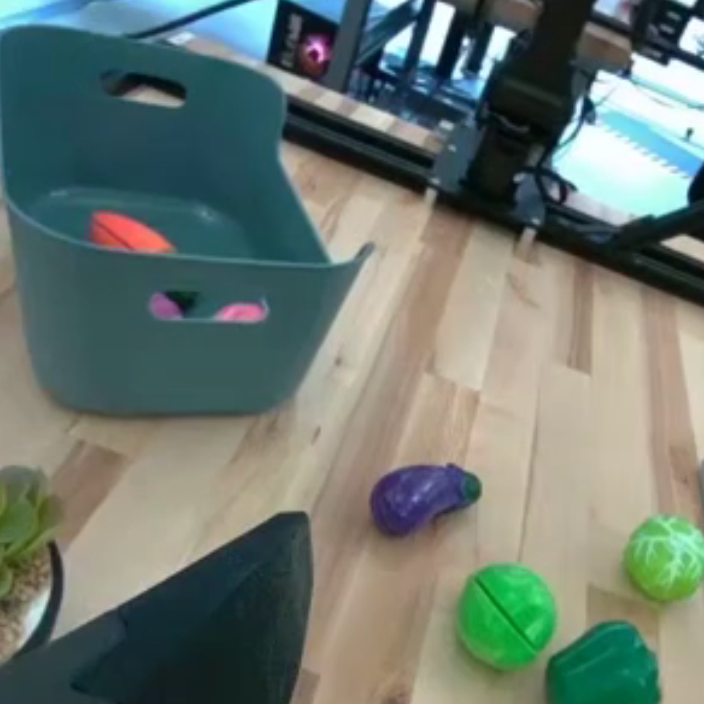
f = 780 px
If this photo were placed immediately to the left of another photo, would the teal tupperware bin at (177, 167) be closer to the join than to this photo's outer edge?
no
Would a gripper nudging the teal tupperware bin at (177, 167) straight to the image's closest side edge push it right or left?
left
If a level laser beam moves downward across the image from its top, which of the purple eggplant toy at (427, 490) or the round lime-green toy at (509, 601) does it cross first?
the purple eggplant toy
